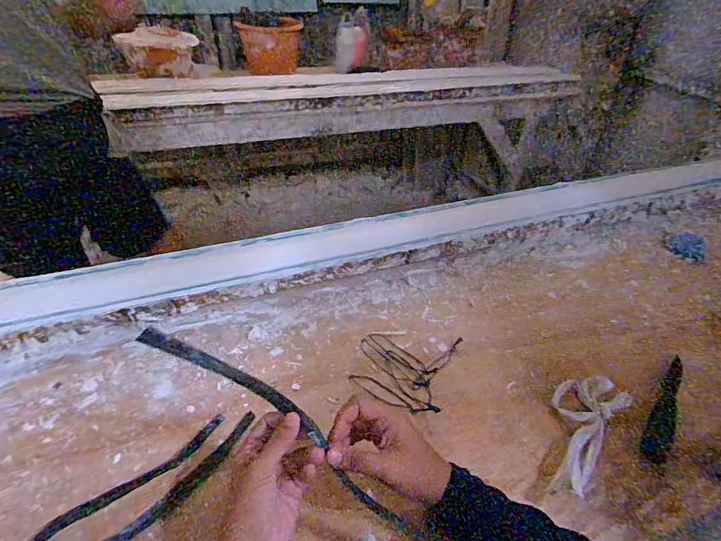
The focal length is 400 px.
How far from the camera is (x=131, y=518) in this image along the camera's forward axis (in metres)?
0.410

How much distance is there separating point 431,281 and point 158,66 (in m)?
1.319

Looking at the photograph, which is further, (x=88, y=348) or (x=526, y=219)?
(x=526, y=219)

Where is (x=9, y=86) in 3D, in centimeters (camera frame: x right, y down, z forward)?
(-72.6, -38.2, 85.1)

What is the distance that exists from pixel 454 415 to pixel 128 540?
0.368 metres

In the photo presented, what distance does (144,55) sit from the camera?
138.1 centimetres

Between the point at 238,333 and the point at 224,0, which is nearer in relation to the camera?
the point at 238,333

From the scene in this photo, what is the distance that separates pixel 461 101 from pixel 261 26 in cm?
90.5

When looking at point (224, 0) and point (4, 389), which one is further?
point (224, 0)

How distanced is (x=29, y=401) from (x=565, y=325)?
0.757 metres

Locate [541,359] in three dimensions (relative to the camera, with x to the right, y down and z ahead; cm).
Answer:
(26.7, 13.1, 57.7)

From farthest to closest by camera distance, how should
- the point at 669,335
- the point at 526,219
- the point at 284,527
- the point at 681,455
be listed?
the point at 526,219, the point at 669,335, the point at 681,455, the point at 284,527

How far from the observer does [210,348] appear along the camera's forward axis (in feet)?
1.876

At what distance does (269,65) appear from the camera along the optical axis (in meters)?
1.793

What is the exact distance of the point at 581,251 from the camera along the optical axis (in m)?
0.794

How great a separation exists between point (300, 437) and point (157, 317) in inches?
14.27

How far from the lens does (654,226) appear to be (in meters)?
0.879

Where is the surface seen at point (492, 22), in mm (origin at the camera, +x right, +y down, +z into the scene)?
(691, -1297, 2064)

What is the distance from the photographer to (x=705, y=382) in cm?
55.4

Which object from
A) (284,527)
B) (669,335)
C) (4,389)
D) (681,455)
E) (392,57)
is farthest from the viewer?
(392,57)

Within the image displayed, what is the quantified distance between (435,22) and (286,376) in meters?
2.034

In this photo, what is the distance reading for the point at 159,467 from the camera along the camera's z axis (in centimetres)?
45.1

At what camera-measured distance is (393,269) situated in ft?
2.351
